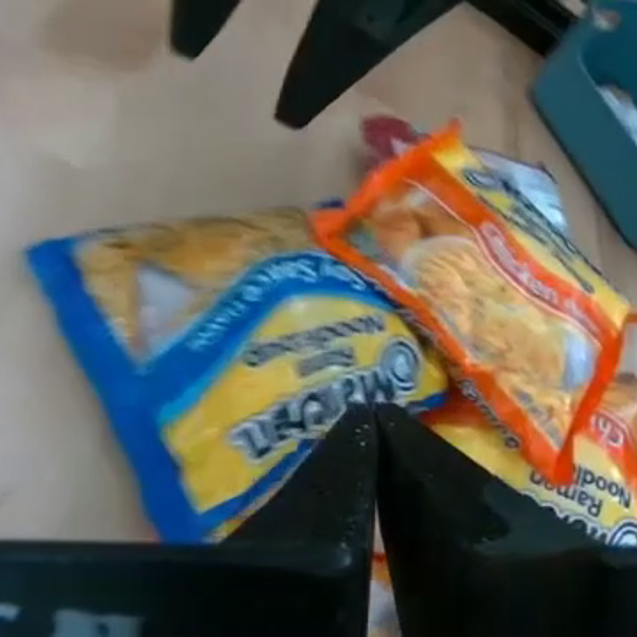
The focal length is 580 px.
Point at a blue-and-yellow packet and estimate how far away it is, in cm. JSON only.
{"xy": [234, 335], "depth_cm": 19.7}
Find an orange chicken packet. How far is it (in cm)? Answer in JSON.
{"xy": [491, 280], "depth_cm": 24.1}
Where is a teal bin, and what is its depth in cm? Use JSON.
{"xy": [627, 52], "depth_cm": 50.2}
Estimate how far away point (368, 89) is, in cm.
37.0
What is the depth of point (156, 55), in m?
0.291
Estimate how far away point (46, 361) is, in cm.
20.1
